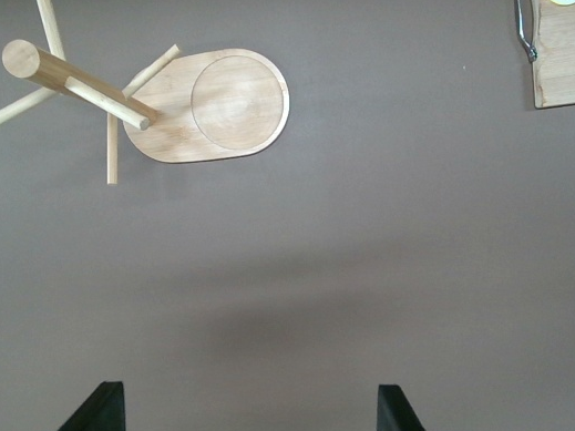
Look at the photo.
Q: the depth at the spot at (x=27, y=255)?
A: 58.2 cm
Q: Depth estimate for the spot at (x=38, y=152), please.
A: 56.9 cm
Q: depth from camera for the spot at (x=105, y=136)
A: 56.9 cm
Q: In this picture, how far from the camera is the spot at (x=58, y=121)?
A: 56.6 cm
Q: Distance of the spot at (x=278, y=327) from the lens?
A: 60.0 cm
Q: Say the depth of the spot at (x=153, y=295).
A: 59.1 cm
